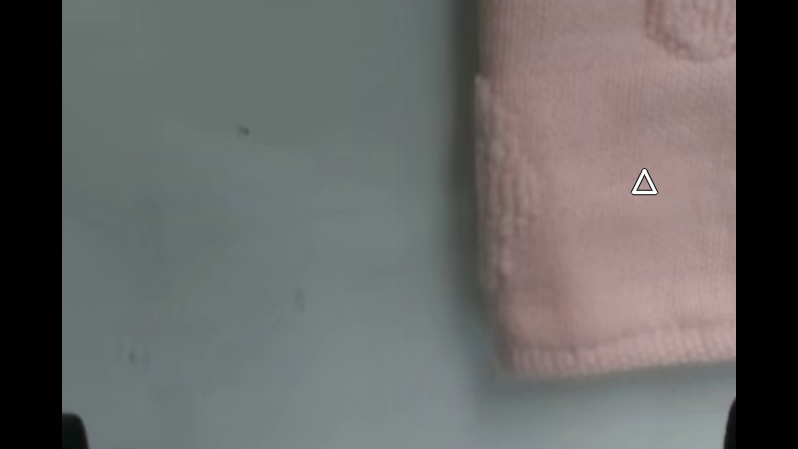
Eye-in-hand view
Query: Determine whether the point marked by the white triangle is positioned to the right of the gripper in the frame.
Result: Yep.
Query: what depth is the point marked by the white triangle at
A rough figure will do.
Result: 13 cm.
